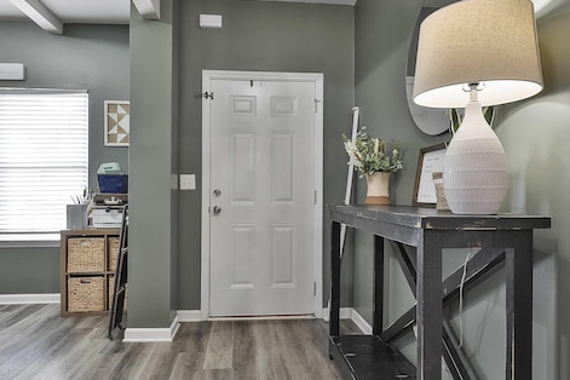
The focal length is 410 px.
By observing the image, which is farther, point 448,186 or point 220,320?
point 220,320

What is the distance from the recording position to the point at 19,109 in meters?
3.84

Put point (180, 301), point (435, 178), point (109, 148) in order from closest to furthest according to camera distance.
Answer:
point (435, 178) → point (180, 301) → point (109, 148)

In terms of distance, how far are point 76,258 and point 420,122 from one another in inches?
115

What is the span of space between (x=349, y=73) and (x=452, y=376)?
2504mm

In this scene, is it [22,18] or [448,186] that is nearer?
[448,186]

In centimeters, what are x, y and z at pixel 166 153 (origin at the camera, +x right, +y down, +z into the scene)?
(-86, -27, 293)

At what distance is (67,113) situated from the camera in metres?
3.89

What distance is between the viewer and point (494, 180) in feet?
3.91

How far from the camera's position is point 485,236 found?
3.93 ft

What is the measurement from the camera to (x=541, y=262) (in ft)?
4.28

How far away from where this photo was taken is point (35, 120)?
3.86m

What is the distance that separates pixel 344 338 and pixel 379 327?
25cm

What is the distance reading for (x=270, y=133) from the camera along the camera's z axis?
3.41 meters

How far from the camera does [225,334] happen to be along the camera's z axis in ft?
9.81

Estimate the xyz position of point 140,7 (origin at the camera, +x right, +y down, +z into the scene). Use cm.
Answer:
(-97, -123, 275)

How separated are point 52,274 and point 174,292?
4.91 feet

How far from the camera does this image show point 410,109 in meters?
2.27

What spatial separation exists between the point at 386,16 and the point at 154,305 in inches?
101

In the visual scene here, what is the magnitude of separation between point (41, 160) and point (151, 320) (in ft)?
6.82

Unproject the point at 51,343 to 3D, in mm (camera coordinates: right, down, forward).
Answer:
(-1629, 1068, 2772)

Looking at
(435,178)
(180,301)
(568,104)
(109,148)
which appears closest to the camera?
(568,104)
